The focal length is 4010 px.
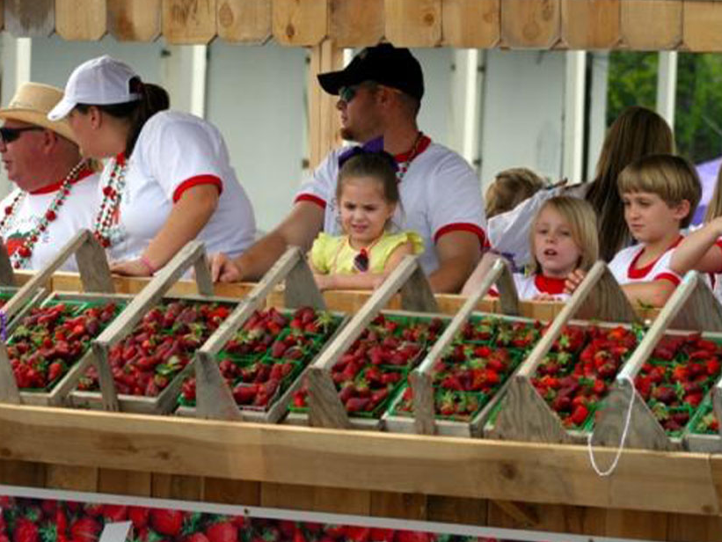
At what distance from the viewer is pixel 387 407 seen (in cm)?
906

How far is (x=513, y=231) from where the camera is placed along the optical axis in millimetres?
14042

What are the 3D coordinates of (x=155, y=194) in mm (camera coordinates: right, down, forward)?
(-594, -222, 11595)

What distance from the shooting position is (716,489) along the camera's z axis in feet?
27.0

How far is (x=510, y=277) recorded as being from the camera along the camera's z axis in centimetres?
980

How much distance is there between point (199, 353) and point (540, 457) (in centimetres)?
98

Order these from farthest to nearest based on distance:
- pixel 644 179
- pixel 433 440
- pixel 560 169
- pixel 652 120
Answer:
pixel 560 169 > pixel 652 120 > pixel 644 179 > pixel 433 440

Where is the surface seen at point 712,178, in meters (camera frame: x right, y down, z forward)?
(2.27, -0.60, 25.87)

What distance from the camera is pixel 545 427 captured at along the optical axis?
8.58m

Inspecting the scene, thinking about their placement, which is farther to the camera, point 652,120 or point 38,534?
point 652,120

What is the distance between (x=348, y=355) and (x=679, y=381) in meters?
0.92

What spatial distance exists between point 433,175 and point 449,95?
57.5 ft

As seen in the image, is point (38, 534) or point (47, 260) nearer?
point (38, 534)

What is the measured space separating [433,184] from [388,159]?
523 mm

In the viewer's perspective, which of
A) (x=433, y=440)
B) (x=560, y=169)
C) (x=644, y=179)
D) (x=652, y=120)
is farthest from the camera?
(x=560, y=169)

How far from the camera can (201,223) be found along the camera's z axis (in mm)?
11173

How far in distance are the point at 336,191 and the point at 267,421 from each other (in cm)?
195

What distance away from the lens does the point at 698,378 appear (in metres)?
8.91

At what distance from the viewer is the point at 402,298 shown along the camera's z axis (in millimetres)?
9985

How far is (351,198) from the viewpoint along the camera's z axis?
10674 mm

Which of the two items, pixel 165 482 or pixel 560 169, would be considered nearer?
pixel 165 482

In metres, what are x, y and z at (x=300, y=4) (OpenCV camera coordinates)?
(-0.16, -0.71, 10.70)

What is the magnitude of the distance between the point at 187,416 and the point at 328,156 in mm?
3119
